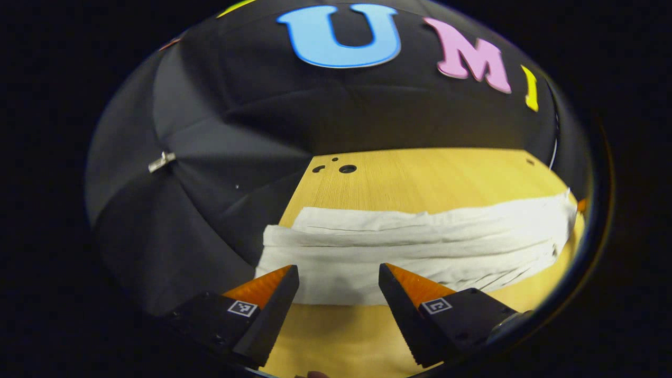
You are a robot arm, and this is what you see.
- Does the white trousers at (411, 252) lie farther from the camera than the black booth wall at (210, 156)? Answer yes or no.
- no
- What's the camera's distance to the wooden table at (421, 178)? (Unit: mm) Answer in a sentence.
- The wooden table at (421, 178) appears at a camera distance of 428 millimetres.
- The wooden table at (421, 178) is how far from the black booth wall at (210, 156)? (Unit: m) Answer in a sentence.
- The vector from the black booth wall at (210, 156) to the wooden table at (421, 178) has a length of 0.688 metres.
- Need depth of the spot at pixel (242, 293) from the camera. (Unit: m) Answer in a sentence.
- The camera sees the spot at pixel (242, 293) at a depth of 0.074 metres.
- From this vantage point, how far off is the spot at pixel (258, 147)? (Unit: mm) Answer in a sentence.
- The distance from the camera to the spot at pixel (258, 147) is 545 millimetres.
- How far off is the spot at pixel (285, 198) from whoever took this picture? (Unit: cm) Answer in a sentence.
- The spot at pixel (285, 198) lies at roughly 62.5 centimetres from the camera.
